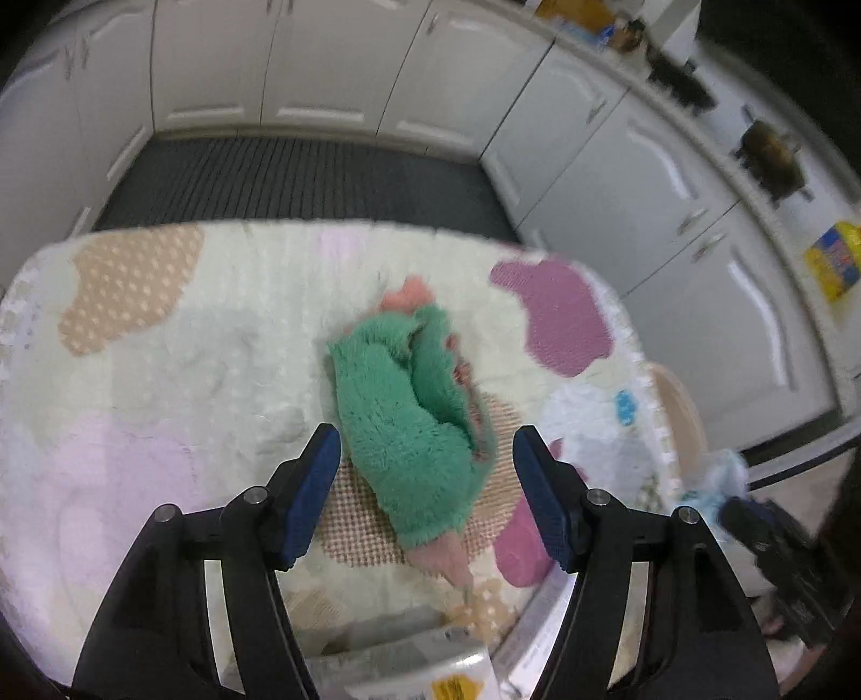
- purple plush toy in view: No.
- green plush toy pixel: (x=408, y=414)
